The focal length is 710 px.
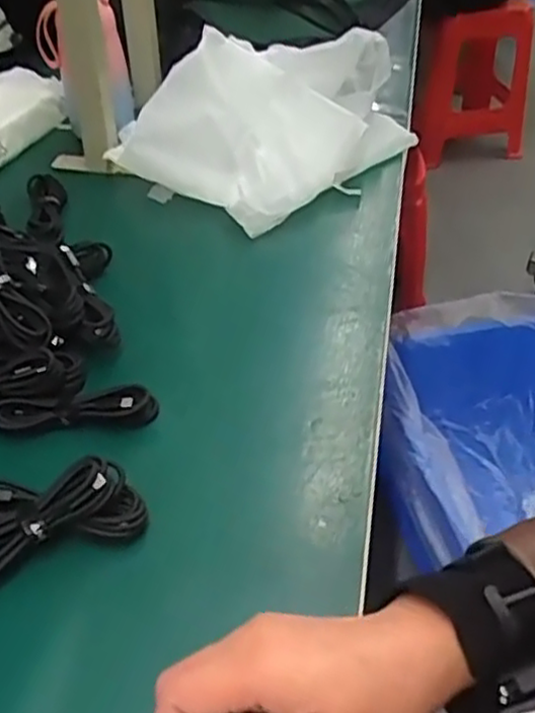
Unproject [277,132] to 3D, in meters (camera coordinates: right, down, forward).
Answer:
(0.010, -0.229, 0.727)

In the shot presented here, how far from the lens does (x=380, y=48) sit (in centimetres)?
79.4

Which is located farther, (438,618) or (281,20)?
(281,20)

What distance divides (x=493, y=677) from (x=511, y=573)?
0.151ft

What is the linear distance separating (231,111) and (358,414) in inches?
14.17

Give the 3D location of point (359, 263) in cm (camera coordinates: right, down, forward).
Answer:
(8.5, -8.6, 65.6)

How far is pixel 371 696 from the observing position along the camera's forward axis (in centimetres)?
27.9

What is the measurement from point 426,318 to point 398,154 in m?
0.612

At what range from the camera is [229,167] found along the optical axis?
719 mm

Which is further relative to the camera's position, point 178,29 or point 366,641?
point 178,29

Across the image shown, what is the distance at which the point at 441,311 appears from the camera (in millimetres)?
1365

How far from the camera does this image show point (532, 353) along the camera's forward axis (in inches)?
56.36

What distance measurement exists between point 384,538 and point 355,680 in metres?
1.017

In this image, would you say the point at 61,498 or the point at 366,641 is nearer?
the point at 366,641

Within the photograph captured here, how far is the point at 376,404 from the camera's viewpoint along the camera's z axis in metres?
0.525

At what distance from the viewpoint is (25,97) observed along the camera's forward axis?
2.679ft

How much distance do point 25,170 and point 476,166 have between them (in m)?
2.109

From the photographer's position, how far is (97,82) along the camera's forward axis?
72.8cm

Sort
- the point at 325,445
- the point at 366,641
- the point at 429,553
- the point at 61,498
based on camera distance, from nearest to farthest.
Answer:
the point at 366,641, the point at 61,498, the point at 325,445, the point at 429,553

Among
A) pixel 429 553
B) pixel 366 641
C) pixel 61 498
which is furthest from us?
pixel 429 553

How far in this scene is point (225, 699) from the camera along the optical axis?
0.921ft

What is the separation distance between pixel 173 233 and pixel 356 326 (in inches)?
9.05

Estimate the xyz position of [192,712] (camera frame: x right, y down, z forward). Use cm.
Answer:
(-3.1, 14.4, 28.5)
